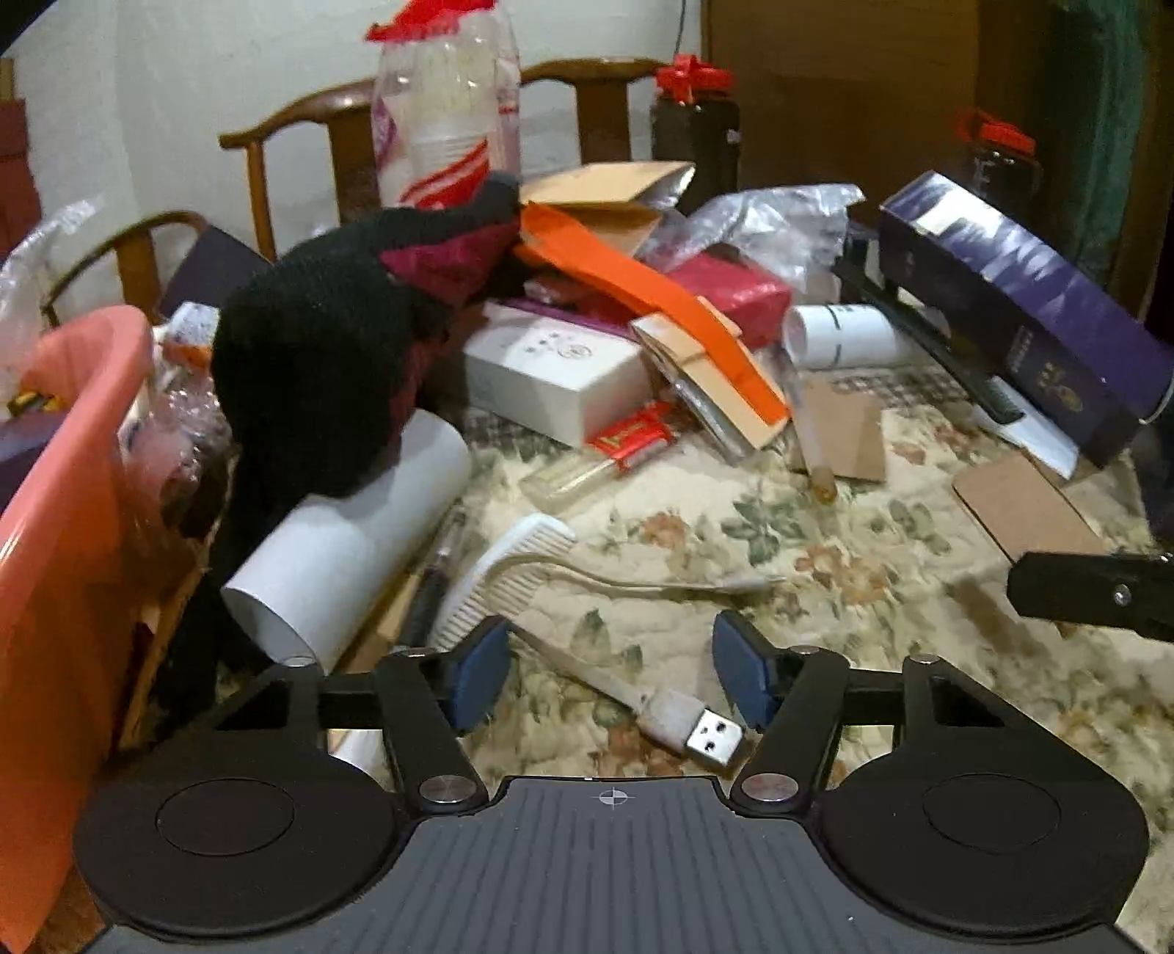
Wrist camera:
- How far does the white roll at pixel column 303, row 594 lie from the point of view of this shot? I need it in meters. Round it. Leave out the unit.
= 0.13
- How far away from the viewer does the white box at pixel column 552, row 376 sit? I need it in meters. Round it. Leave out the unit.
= 0.22
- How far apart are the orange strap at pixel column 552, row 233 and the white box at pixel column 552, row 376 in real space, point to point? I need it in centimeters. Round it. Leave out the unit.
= 8
